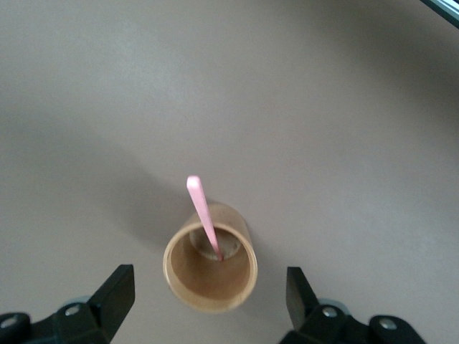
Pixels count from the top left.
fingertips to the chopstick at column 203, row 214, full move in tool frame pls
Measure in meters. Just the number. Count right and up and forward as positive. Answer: -0.008, 0.028, 0.032
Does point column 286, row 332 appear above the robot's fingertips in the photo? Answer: no
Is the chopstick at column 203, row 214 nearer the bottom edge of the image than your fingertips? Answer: no
